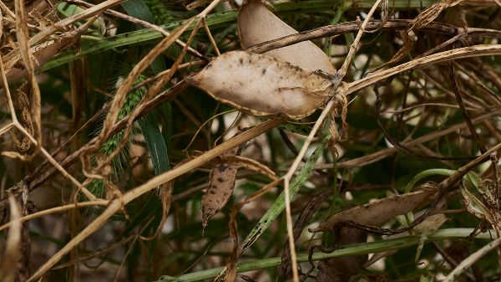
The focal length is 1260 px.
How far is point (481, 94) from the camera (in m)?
0.42
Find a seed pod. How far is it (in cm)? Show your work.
Position in the image: (263, 84)
Edges: (195, 73), (331, 96)
Span in pixels = √((331 − 195)² + (96 − 73)²) = 138 px
True span ≈ 3.7 cm
Distance = focal length × true span / span in pixels = 1260 × 3.7 / 138 = 33.8 cm
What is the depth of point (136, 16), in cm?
38.9
